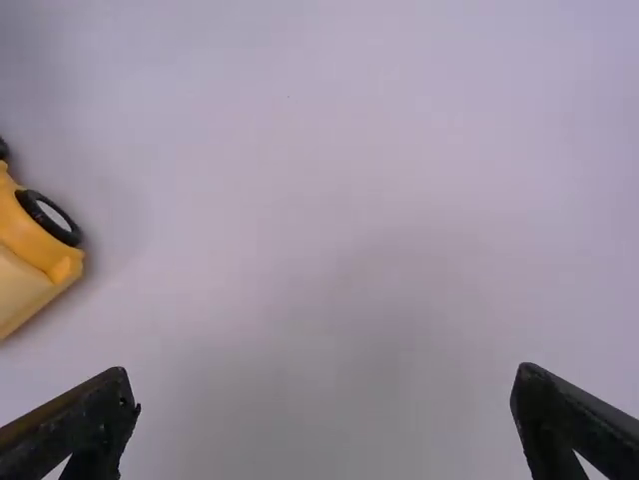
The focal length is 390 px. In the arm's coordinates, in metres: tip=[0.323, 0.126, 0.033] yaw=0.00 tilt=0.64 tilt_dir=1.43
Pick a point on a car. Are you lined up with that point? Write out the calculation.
Car: at (35, 244)
Where the gripper would land if lowered straight down: (308, 357)
Offset right in the picture ~ -0.096 m
Offset up in the picture ~ 0.042 m
Picture right, in the arm's axes = (cos(yaw), sin(yaw)) = (cos(0.00), sin(0.00)) = (1.000, 0.000)
Picture up, in the arm's axes = (-sin(yaw), cos(yaw)) = (0.000, 1.000)
Move = offset right * picture right + offset up * picture up = -0.096 * (1.000, 0.000) + 0.042 * (0.000, 1.000) = (-0.096, 0.042) m
New position = tip + move = (0.323, 0.126) + (-0.096, 0.042) = (0.227, 0.168) m
Distance to move = sqrt((-0.096)**2 + 0.042**2) = 0.105 m
Lined up (within 0.02 m)? 0.105 >= 0.02, so no
